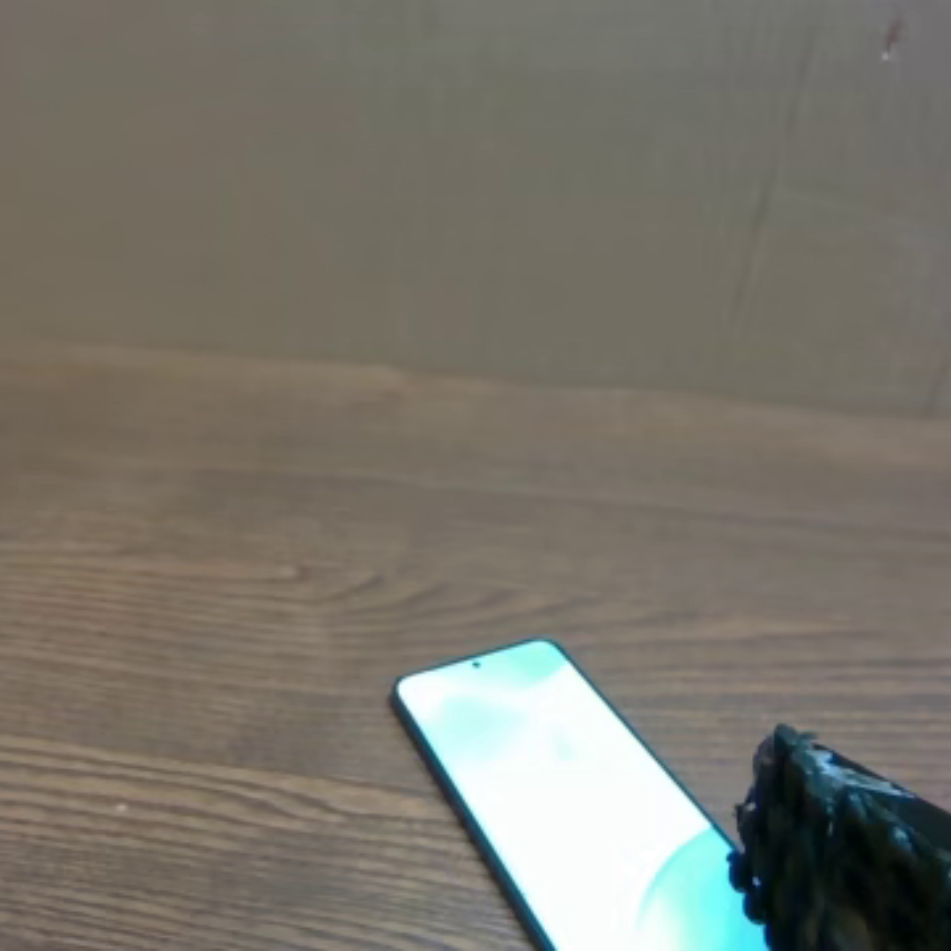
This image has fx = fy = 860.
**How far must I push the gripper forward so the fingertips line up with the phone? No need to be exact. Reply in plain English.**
Approximately 13 centimetres.

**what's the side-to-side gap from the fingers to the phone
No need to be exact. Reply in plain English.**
8 centimetres to the right.

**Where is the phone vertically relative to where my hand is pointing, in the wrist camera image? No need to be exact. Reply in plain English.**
Go 16 centimetres down.

